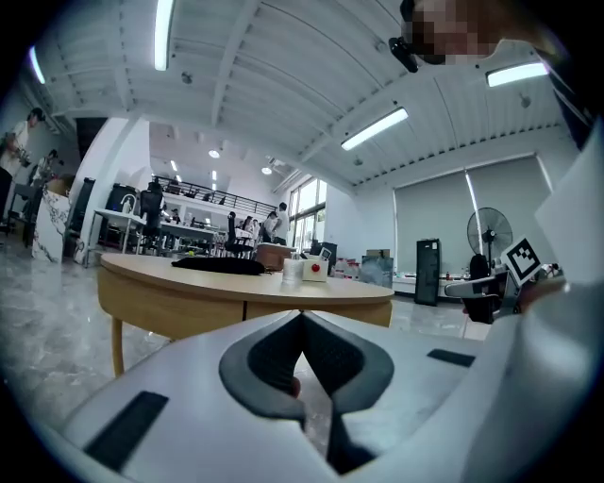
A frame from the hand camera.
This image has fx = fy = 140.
Camera-wise, the spot at pixel (285, 301) or the spot at pixel (278, 128), which is closer? -> Going with the spot at pixel (285, 301).
Camera-wise, the spot at pixel (389, 167) or the spot at pixel (305, 138), which is closer? -> Going with the spot at pixel (305, 138).
Camera-wise, the spot at pixel (261, 259) or the spot at pixel (426, 320), which is closer? -> Going with the spot at pixel (426, 320).
Say the depth of the spot at pixel (417, 191). -> Depth: 2.76 m.
